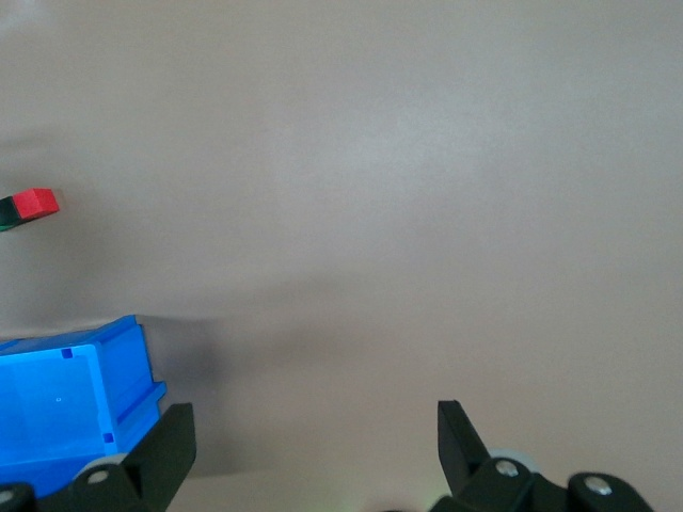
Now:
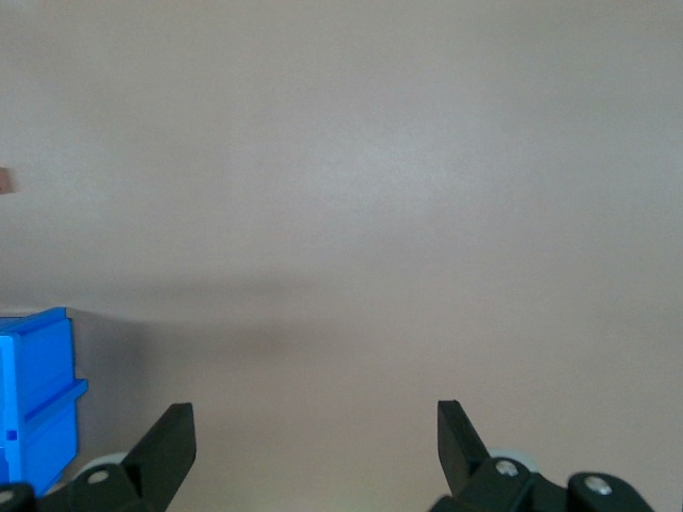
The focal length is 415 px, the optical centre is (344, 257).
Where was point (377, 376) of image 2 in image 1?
[448, 344]
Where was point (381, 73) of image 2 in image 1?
[411, 28]
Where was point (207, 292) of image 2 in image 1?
[266, 282]
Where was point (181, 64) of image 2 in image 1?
[209, 57]
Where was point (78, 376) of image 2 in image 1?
[156, 379]
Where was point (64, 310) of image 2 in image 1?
[134, 317]
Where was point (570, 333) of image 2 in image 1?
[652, 274]
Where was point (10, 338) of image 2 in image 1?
[92, 346]
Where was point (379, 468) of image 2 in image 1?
hidden
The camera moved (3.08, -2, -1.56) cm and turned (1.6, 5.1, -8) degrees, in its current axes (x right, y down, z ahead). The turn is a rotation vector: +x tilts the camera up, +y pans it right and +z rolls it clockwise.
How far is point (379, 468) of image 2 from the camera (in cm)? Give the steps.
Match in image 1: hidden, so can't triangulate
Depth by eye ≈ 68.9 cm
